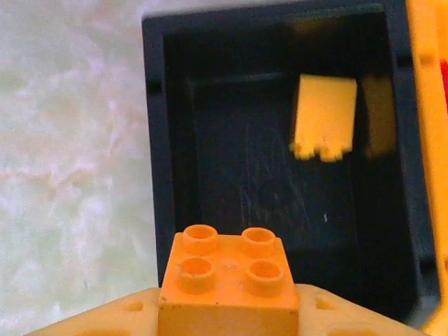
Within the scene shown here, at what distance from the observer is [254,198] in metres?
0.23

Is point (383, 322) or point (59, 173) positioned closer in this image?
point (383, 322)

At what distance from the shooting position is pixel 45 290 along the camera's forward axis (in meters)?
0.24

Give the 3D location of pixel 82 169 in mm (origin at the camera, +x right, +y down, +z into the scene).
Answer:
(-97, 1, 245)

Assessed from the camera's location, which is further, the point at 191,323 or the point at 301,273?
the point at 301,273

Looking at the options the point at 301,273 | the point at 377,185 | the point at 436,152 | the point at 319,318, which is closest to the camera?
the point at 319,318

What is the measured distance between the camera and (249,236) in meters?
0.10

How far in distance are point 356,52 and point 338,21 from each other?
0.093ft

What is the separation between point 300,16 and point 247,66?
61 millimetres

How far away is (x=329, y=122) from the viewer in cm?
20.2

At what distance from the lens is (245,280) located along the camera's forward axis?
80 mm

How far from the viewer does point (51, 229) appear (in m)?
0.24

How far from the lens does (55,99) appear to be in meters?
0.25

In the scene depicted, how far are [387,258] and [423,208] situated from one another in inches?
1.55

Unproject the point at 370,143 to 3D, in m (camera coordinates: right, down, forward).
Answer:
(0.077, -0.013, 0.190)

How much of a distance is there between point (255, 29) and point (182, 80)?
75mm

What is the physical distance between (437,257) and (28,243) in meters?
0.24

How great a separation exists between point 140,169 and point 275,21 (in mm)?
130

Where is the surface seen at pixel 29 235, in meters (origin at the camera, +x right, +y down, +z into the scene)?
(-0.133, 0.046, 0.244)

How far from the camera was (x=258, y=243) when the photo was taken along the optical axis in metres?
0.09

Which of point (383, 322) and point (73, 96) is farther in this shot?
point (73, 96)

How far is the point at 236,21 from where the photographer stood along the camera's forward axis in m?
0.16

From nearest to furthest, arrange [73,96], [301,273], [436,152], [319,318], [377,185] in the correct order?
[319,318], [436,152], [377,185], [301,273], [73,96]
